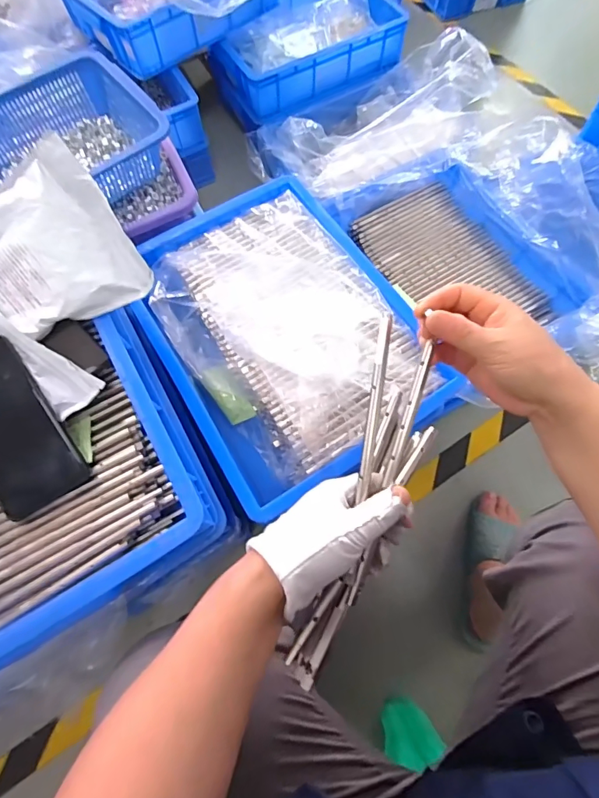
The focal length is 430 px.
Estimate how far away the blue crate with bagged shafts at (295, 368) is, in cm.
59.0
